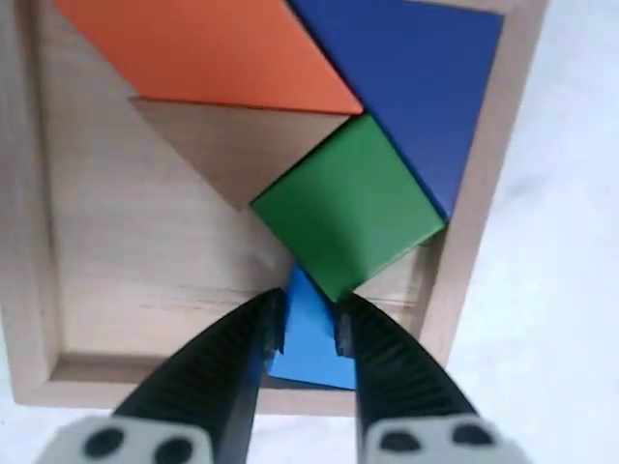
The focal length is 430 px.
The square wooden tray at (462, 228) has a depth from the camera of 12 cm.
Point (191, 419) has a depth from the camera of 8 cm.
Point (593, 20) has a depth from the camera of 11 cm.
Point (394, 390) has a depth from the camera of 9 cm.
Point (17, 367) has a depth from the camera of 12 cm.
